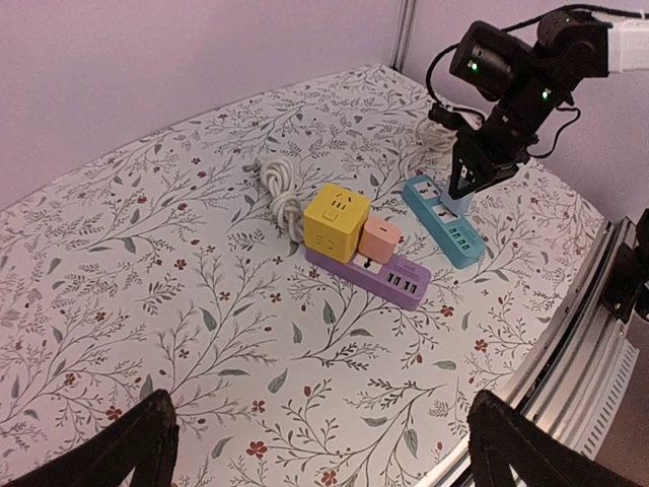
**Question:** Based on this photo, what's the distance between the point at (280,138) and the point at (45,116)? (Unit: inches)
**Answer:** about 17.0in

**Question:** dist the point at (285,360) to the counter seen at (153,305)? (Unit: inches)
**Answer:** about 7.0in

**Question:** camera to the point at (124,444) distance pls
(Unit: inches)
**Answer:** about 2.5in

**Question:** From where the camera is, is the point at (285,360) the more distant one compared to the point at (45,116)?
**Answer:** no

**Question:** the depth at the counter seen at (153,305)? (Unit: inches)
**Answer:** about 15.2in

